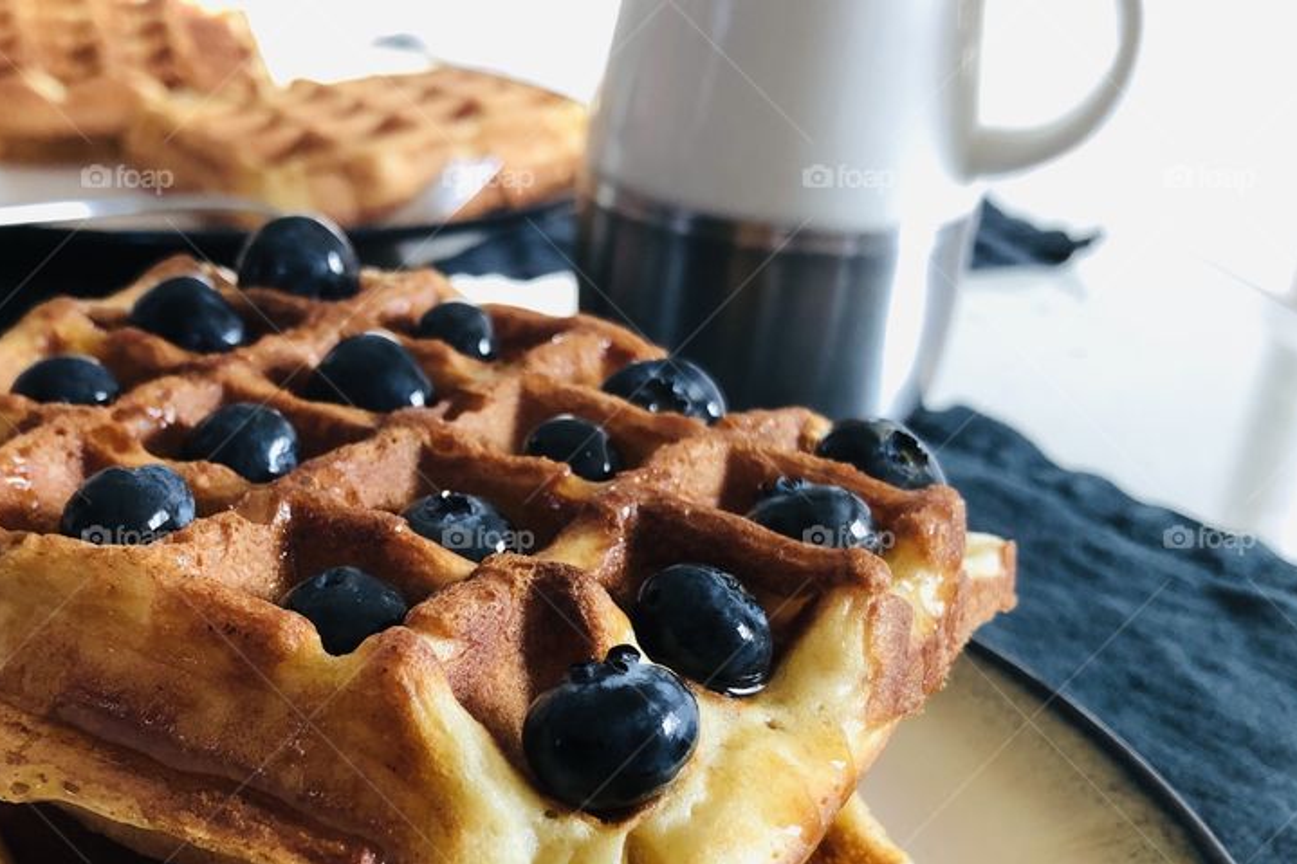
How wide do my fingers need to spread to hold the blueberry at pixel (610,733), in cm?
1.6 cm
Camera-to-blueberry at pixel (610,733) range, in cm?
22.0 cm
